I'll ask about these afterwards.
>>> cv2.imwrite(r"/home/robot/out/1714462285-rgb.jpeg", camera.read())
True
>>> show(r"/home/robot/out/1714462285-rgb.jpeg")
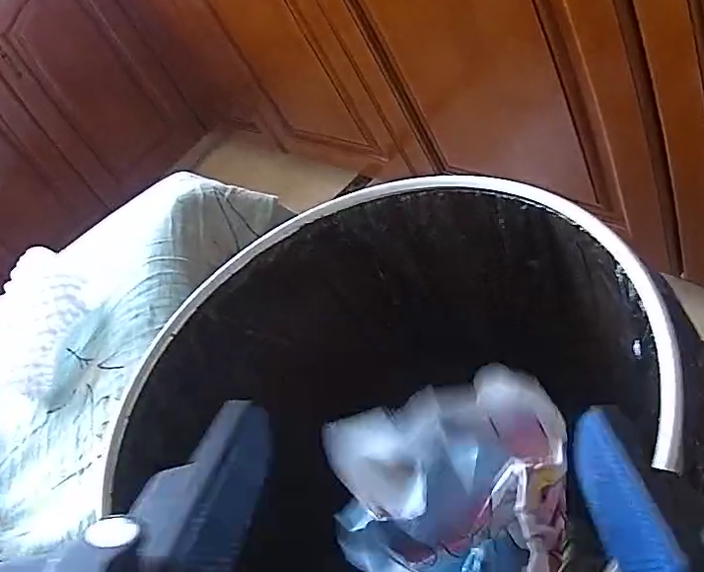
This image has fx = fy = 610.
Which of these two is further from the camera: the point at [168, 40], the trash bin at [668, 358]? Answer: point at [168, 40]
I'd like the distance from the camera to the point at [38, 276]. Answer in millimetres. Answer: 329
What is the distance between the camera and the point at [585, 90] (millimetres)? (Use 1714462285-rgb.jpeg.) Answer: 546
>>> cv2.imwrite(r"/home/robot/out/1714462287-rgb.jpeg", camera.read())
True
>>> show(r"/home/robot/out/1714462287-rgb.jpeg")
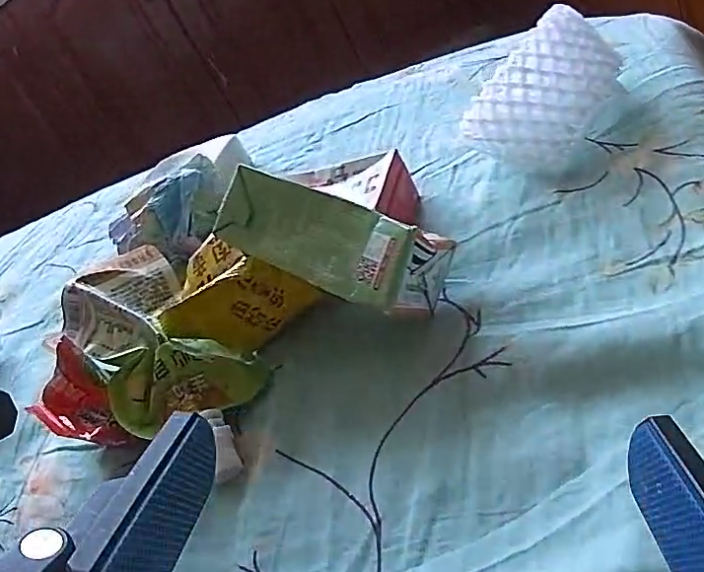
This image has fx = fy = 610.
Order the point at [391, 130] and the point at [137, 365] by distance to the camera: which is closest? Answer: point at [137, 365]
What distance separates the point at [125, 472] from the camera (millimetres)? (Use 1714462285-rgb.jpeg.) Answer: 212
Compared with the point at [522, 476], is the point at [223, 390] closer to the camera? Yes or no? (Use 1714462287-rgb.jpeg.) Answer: No
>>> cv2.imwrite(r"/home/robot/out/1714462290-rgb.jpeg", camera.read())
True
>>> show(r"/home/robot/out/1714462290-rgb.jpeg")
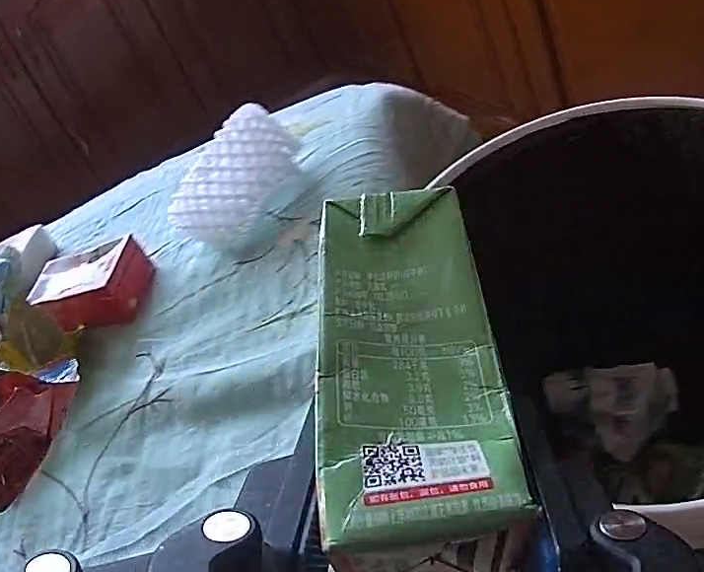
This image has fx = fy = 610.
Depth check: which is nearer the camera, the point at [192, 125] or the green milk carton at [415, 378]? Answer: green milk carton at [415, 378]
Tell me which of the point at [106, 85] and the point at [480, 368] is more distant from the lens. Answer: point at [106, 85]
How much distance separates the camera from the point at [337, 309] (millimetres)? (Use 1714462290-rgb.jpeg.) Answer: 118
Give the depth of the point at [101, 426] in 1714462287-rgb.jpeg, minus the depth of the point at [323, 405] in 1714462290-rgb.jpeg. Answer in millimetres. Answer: 142
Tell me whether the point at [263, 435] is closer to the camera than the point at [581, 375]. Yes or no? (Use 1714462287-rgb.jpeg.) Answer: No
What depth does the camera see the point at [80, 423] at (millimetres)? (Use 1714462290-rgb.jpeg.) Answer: 303
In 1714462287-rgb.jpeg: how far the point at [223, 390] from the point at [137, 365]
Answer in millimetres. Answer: 40
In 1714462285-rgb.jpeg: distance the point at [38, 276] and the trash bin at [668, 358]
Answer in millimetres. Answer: 329
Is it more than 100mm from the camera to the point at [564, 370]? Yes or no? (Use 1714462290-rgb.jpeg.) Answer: Yes
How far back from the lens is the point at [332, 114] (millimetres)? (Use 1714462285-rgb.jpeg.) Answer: 1023
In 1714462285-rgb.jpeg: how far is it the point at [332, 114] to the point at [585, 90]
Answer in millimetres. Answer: 555
